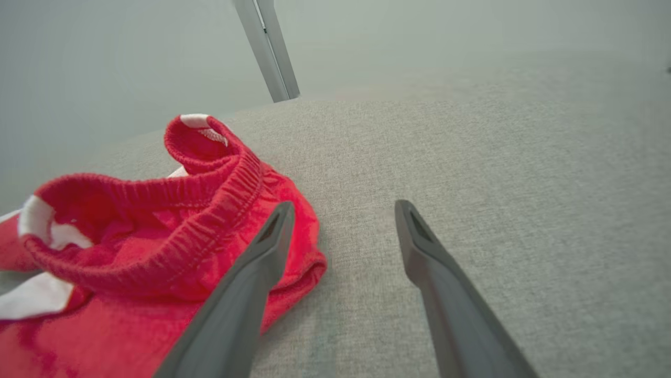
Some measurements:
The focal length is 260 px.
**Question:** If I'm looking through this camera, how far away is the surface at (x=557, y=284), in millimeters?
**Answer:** 113

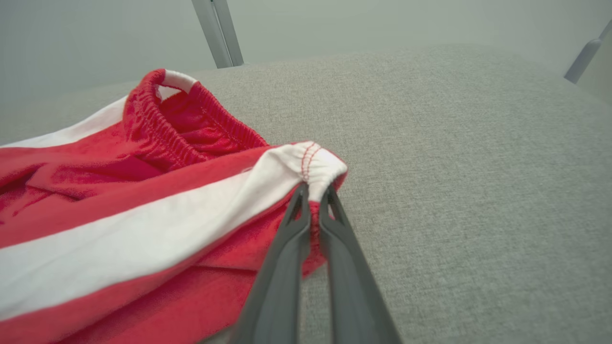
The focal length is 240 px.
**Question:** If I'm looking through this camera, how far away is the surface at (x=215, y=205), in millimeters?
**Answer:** 101

